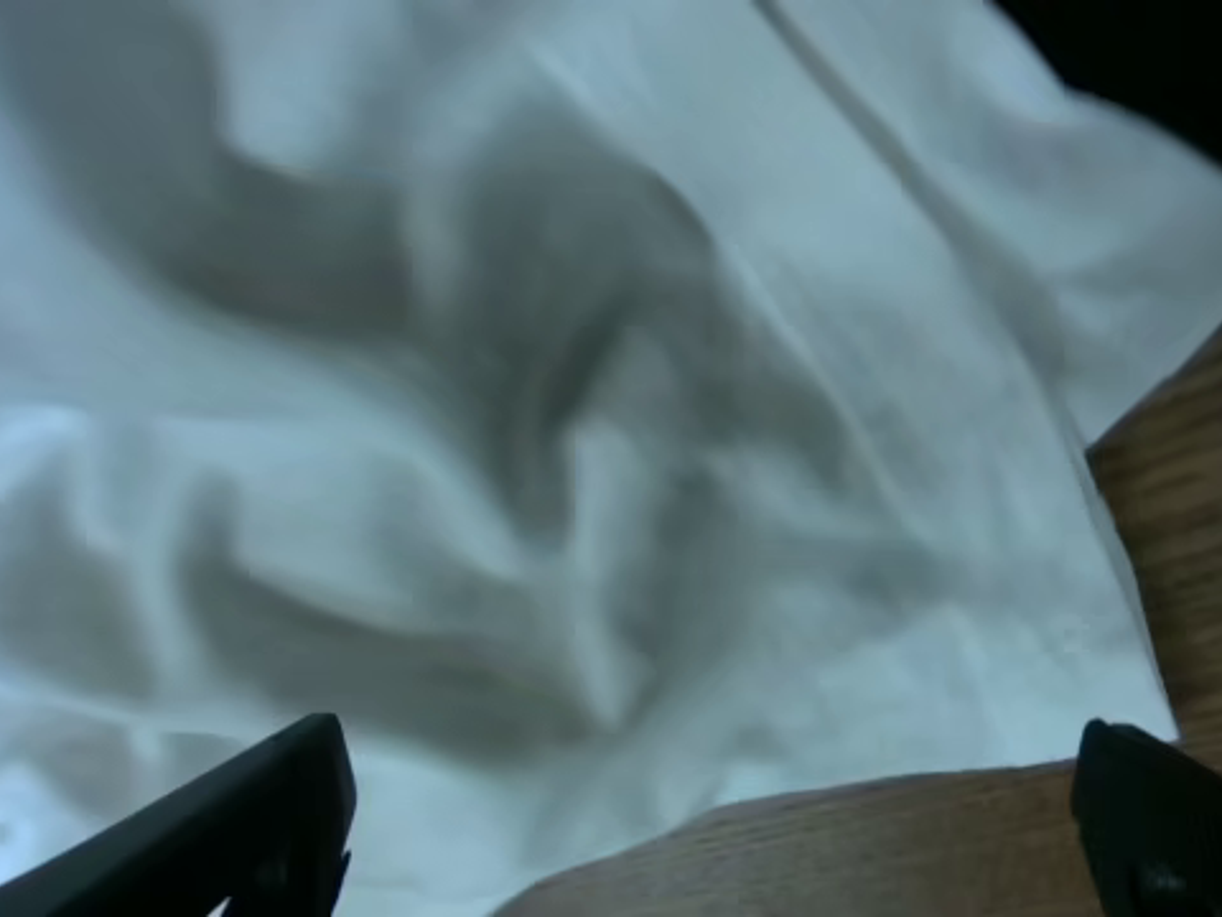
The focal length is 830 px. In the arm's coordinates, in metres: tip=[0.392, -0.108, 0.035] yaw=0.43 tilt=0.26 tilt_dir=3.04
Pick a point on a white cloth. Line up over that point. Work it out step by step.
White cloth: pixel (543, 347)
Spot straight below the gripper: (793, 583)
Gap right in the picture ≈ -0.043 m
Gap up in the picture ≈ 0.038 m
Picture right, in the arm's axes = (cos(yaw), sin(yaw)) = (cos(0.43), sin(0.43)) = (0.909, 0.417)
Picture up, in the arm's axes = (-sin(yaw), cos(yaw)) = (-0.417, 0.909)
Move = gap right * picture right + gap up * picture up = -0.043 * (0.909, 0.417) + 0.038 * (-0.417, 0.909) = (-0.055, 0.017) m
Target = tip + move = (0.392, -0.108) + (-0.055, 0.017) = (0.337, -0.091) m
Length of the move = sqrt((-0.055)^2 + 0.017^2) = 0.058 m
Lined up before moving (within 0.02 m)? 0.058 >= 0.02, so no
